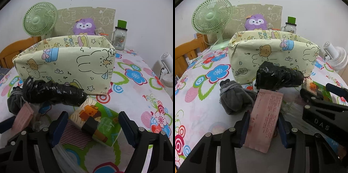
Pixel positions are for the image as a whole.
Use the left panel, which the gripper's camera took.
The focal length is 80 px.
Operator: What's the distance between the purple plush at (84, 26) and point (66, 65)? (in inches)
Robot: 16.4
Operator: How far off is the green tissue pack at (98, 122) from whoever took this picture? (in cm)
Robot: 10.2
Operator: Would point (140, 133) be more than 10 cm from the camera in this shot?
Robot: no
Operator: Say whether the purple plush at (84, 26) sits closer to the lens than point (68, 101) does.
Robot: no
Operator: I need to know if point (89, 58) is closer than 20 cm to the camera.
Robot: yes
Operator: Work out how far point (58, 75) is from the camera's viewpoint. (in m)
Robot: 0.134
